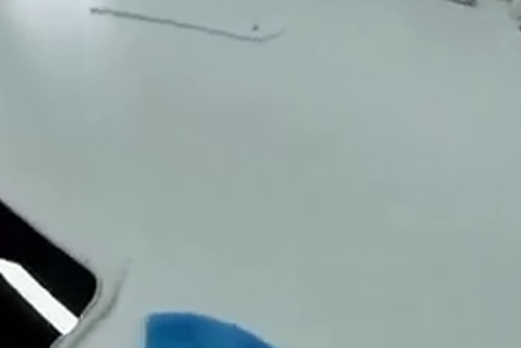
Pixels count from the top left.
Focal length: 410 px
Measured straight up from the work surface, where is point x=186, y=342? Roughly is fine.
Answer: 19 millimeters.
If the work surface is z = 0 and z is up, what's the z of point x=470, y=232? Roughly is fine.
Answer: 0 millimeters.
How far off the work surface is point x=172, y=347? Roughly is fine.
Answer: 19 millimeters.
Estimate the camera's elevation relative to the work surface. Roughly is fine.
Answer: 181 millimeters.
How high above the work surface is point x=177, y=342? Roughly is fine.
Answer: 19 millimeters.
